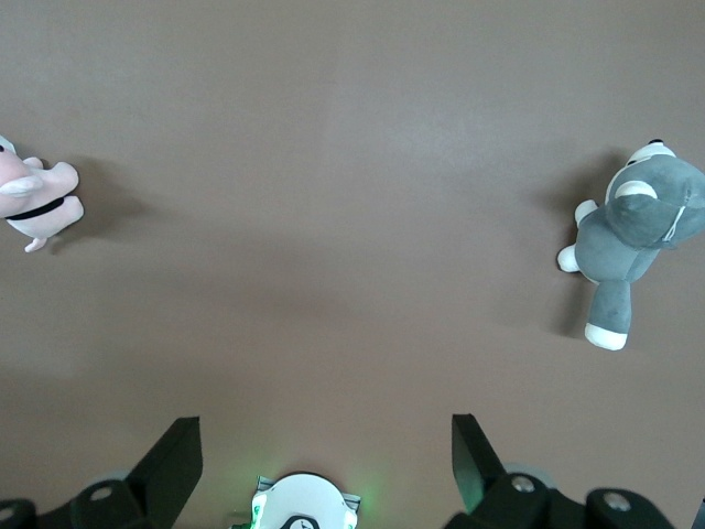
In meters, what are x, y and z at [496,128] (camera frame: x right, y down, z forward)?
(0.207, -0.202, 0.624)

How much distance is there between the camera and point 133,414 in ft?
2.41

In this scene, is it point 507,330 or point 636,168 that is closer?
point 636,168

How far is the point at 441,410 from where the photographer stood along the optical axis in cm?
71.6

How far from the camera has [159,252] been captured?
0.68 meters

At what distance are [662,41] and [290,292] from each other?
650 mm

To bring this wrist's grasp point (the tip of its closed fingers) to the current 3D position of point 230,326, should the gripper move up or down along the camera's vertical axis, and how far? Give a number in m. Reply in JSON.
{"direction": "down", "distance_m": 0.039}

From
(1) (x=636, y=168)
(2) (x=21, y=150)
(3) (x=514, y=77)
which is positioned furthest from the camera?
(2) (x=21, y=150)

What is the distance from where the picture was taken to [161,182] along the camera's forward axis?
2.146ft

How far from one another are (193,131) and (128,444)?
55.1 centimetres

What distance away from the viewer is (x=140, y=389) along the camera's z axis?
0.72 meters

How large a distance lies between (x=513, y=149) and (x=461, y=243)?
0.518ft

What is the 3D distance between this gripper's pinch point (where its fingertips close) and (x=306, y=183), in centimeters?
52.2

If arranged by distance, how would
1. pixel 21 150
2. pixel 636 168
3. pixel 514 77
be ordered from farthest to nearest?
pixel 21 150
pixel 514 77
pixel 636 168

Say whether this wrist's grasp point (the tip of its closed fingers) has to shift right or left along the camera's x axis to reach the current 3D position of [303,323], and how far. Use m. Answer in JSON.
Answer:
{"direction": "left", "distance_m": 0.073}

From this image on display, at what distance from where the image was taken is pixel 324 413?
723mm

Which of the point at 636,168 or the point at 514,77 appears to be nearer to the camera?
the point at 636,168

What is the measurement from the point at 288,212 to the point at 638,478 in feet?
2.45

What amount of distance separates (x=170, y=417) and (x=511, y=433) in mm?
586

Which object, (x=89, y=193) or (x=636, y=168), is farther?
(x=89, y=193)

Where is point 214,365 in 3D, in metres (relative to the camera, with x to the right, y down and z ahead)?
(-0.236, 0.166, 0.711)

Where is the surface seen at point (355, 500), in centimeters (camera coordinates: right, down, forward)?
(0.0, 41.7, 75.3)

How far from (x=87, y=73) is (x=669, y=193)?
799mm

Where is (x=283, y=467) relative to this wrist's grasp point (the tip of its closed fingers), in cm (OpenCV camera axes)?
(-11.5, 29.5, 58.3)

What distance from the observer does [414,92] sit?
24.30 inches

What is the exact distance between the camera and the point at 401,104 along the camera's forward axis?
0.62 m

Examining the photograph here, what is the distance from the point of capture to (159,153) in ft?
2.12
